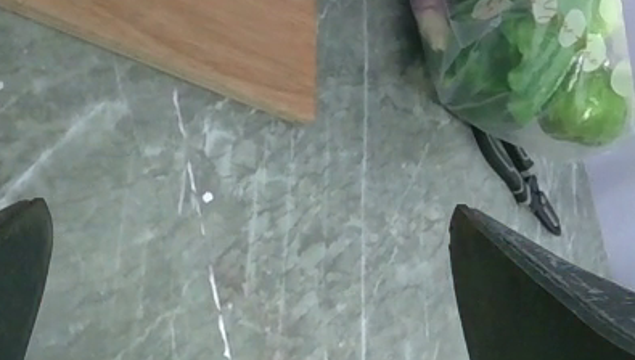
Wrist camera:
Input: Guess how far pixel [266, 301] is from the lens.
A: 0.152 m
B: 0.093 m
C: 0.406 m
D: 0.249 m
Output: C: 0.406 m
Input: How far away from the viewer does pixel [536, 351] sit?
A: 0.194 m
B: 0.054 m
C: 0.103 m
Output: C: 0.103 m
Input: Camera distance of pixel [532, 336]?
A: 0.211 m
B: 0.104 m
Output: B: 0.104 m
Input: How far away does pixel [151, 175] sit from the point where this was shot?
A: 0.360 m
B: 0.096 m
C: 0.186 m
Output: A: 0.360 m
